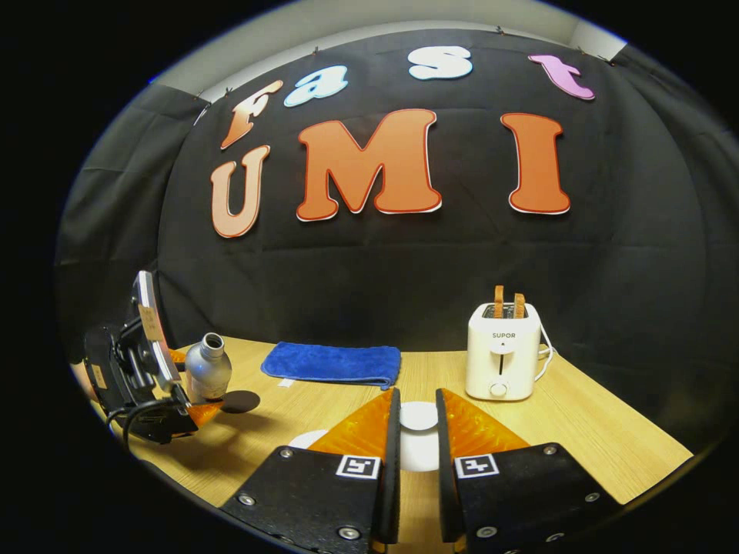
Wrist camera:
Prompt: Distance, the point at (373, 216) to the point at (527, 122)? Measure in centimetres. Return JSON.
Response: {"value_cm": 47.2}

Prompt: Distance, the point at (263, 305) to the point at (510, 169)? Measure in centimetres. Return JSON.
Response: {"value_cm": 78.5}

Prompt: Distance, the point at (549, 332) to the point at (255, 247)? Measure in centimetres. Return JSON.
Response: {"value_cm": 85.5}

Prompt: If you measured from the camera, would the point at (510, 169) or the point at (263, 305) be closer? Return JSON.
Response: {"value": "point at (510, 169)"}

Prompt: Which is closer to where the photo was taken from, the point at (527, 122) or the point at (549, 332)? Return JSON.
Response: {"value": "point at (527, 122)"}

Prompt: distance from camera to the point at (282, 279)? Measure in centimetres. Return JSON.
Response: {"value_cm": 66.6}

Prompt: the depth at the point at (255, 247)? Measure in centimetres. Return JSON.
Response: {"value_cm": 67.5}

